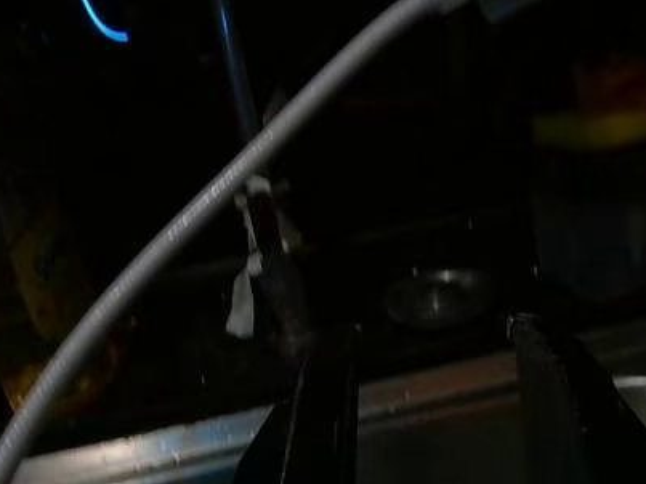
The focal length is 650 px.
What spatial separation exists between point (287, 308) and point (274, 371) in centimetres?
5.0

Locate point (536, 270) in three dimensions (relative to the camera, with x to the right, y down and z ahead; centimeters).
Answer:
(15.7, 2.1, 46.7)

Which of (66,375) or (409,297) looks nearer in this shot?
(66,375)

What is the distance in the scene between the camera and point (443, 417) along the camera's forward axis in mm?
364

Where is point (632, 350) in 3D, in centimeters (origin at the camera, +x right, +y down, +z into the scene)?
(19.0, 6.7, 38.3)

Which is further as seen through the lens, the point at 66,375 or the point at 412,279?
the point at 412,279

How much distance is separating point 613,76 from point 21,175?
366mm

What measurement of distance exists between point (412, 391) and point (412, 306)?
0.102 metres

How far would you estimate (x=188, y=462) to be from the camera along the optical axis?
0.384m

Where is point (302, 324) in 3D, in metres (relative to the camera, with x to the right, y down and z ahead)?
(-0.012, 0.052, 0.412)

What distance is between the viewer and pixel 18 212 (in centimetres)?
40.9

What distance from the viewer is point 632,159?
39.6 cm

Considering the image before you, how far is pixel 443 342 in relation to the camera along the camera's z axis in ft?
1.333

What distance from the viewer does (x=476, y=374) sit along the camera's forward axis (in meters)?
0.369

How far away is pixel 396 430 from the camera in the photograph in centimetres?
36.7

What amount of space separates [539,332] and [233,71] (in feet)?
1.010

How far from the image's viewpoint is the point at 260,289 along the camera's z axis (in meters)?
0.395

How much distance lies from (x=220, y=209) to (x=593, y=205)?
0.811ft

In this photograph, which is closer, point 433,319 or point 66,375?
point 66,375

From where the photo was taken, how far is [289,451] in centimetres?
7.4

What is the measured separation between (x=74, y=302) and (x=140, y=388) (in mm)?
70
